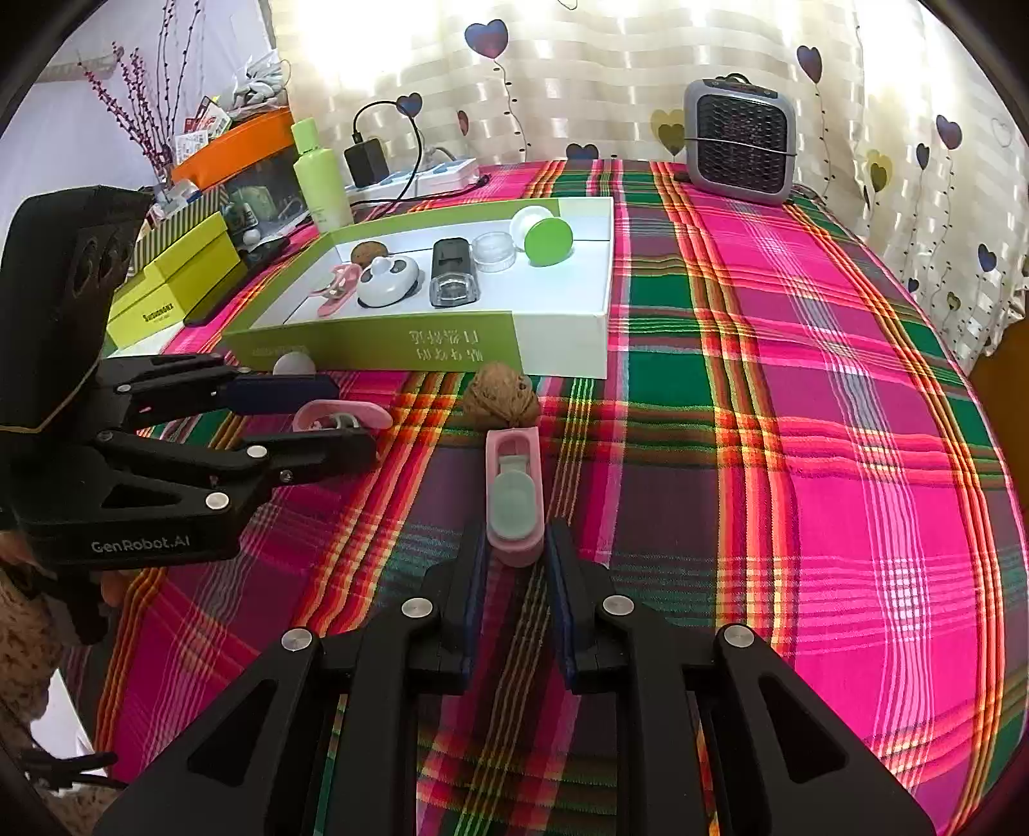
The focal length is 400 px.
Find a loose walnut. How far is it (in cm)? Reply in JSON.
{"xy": [502, 402], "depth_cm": 14.1}
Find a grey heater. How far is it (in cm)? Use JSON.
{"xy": [740, 139], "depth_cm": 25.6}
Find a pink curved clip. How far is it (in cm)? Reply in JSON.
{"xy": [341, 415], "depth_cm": 16.5}
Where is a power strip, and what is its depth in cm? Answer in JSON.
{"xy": [444, 177], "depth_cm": 40.3}
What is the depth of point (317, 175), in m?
0.333
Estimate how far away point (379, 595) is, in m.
0.124
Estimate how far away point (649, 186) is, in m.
0.344
